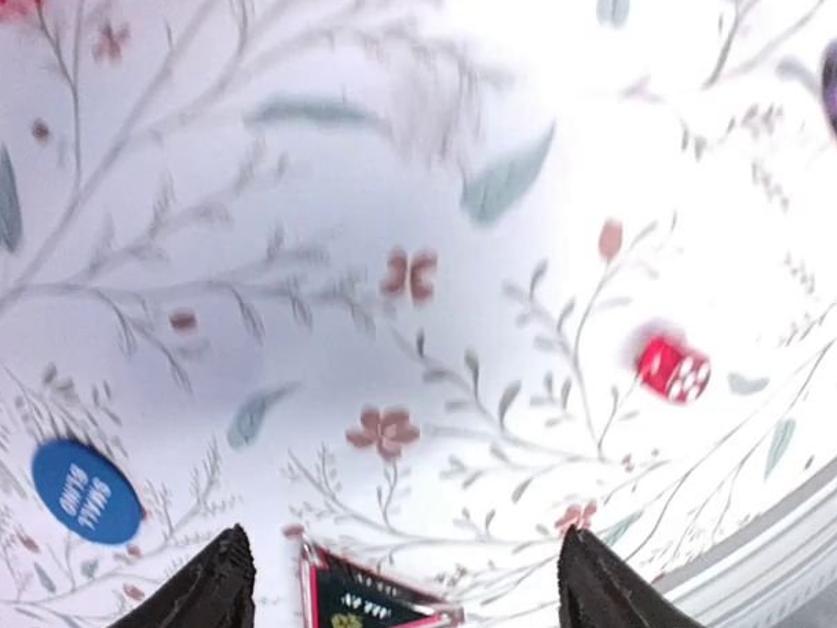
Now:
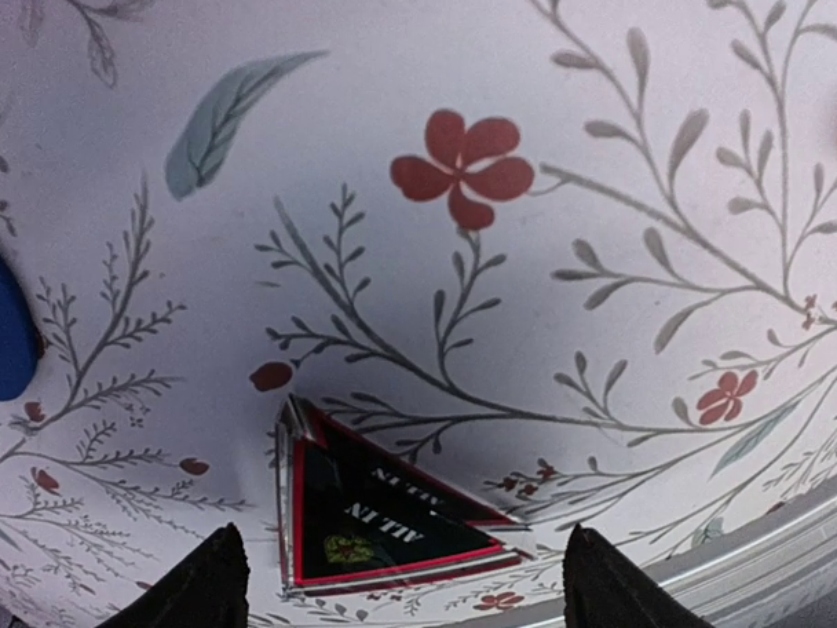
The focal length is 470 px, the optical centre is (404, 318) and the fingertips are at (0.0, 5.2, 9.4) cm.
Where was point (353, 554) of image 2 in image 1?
[349, 625]
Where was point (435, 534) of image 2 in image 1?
[399, 611]
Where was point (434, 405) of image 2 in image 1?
[385, 539]
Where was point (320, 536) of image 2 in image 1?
[328, 615]
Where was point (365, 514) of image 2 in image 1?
[354, 600]
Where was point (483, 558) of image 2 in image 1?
[430, 623]
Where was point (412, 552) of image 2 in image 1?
[386, 624]
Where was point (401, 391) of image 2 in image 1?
[366, 533]
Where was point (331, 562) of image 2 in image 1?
out of view
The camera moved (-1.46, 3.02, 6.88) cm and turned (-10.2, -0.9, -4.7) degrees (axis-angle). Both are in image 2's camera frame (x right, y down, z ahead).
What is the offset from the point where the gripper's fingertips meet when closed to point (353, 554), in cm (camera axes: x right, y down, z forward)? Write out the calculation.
In image 1: (349, 625)
Lens distortion: too large to triangulate
Depth ≈ 9.8 cm
Right of the camera ≈ -1.2 cm
Down from the camera ≈ 5.4 cm
Offset = (right, down, depth) − fingertips = (-1.2, 5.4, 9.8) − (0.0, 5.2, 9.4) = (-1.2, 0.2, 0.4) cm
If I closed now, would that point be between the fingertips? yes
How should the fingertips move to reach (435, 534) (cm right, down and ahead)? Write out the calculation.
In image 1: (399, 611)
Lens distortion: too large to triangulate
Depth ≈ 9.5 cm
Right of the camera ≈ 0.7 cm
Down from the camera ≈ 4.7 cm
Offset = (right, down, depth) − fingertips = (0.7, 4.7, 9.5) − (0.0, 5.2, 9.4) = (0.7, -0.5, 0.1) cm
If I closed now, would that point be between the fingertips? yes
